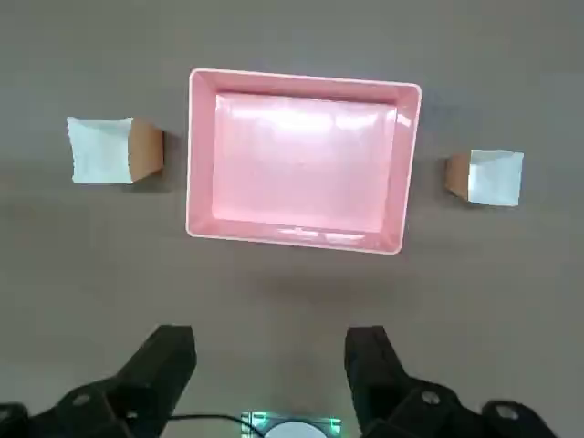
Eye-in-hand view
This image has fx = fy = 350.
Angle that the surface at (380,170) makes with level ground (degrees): 2
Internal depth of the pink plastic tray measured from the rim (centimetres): 9
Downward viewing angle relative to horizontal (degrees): 79
